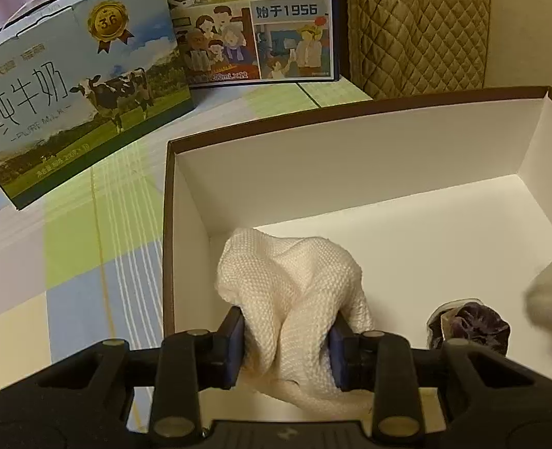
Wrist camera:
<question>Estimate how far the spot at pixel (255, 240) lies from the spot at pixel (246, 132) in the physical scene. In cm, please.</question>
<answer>Approx. 14.1 centimetres</answer>
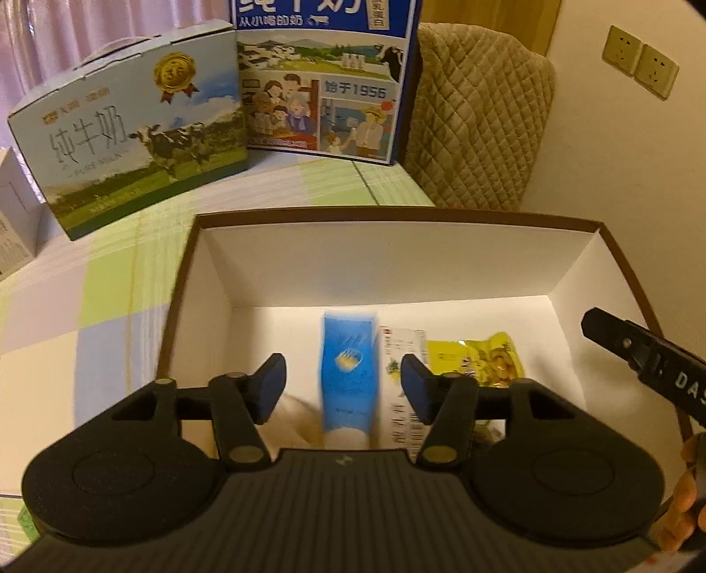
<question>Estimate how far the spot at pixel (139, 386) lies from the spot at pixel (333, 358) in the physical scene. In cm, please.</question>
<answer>Approx. 17.6 centimetres</answer>
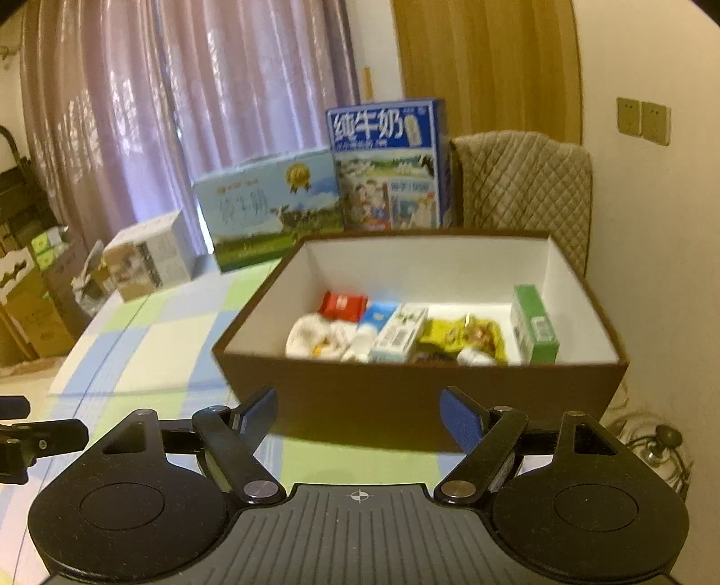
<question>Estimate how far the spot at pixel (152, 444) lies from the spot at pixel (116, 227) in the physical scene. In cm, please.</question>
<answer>Approx. 192.1 centimetres</answer>
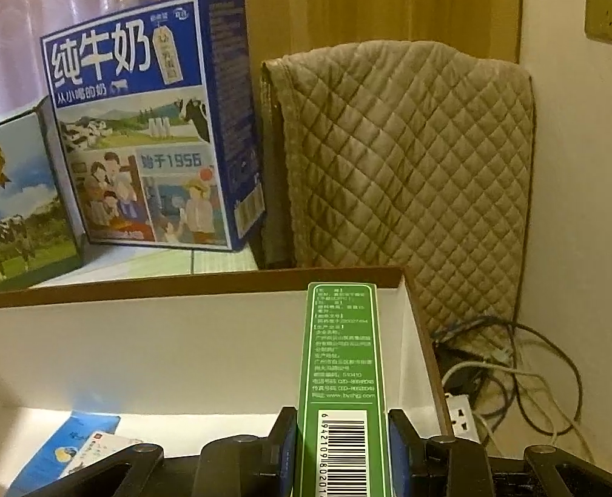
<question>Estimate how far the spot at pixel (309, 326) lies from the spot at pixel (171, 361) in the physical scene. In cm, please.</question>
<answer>Approx. 15.2 centimetres</answer>
